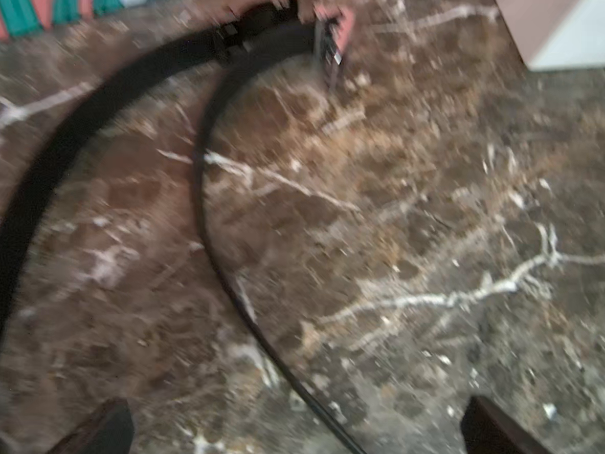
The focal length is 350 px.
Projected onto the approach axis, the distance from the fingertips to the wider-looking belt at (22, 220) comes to sixteen centimetres.
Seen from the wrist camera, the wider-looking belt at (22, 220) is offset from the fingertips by nineteen centimetres to the left.
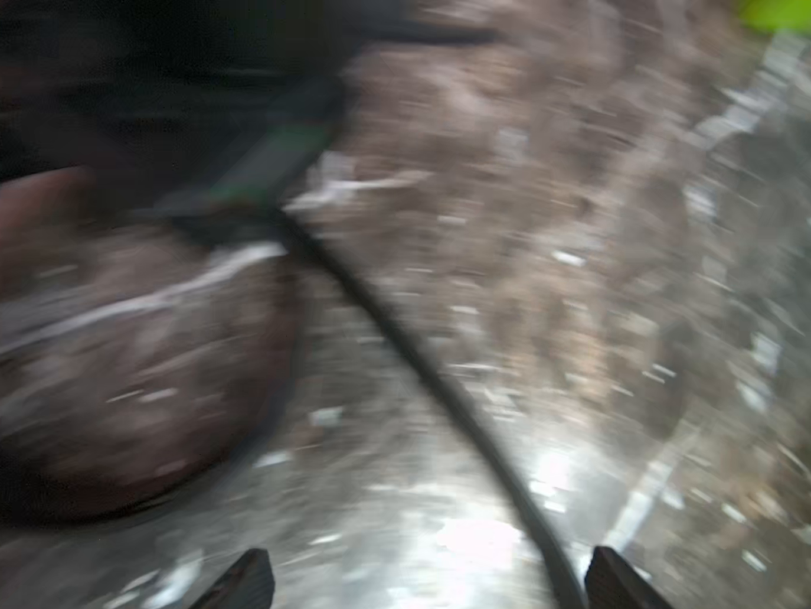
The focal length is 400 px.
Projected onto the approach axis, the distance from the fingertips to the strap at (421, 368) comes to eleven centimetres.
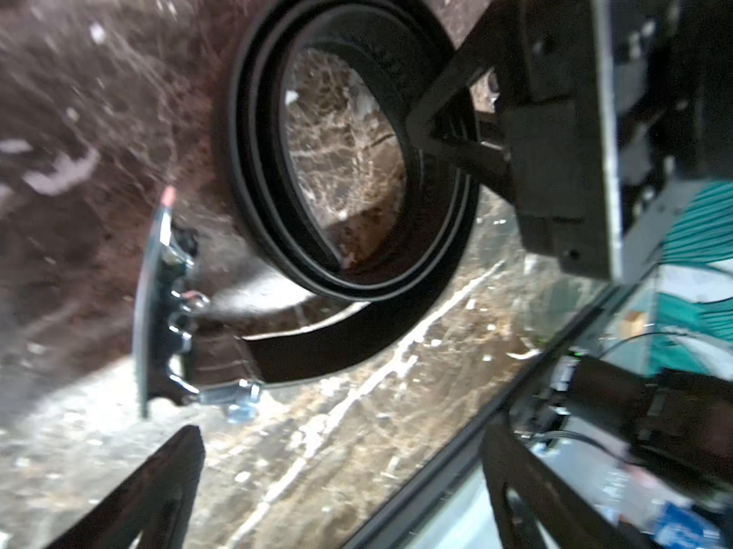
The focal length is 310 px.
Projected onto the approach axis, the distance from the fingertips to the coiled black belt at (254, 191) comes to four centimetres.
